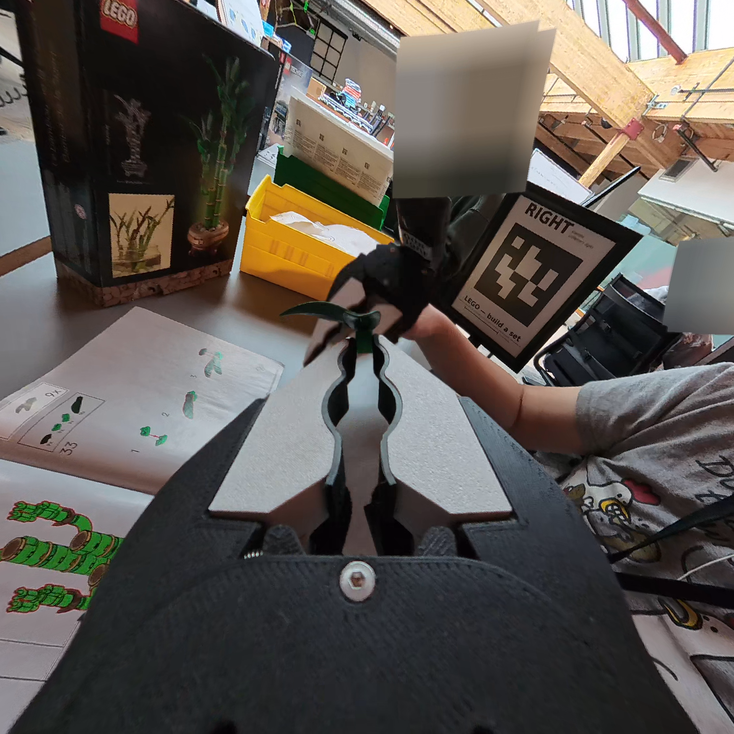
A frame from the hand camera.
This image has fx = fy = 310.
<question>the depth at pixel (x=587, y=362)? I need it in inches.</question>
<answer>69.2 in</answer>
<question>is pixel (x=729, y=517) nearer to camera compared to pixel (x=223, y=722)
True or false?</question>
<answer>false</answer>
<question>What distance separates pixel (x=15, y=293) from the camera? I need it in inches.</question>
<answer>11.4 in</answer>
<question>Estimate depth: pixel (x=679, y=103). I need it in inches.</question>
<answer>181.0 in</answer>
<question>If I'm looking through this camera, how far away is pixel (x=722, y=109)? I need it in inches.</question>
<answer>161.6 in</answer>
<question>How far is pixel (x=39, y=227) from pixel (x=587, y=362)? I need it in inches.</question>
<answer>85.1 in</answer>
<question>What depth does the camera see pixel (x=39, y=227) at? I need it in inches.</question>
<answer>14.2 in</answer>
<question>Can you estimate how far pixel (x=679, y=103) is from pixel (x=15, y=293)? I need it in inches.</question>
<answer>300.9 in</answer>
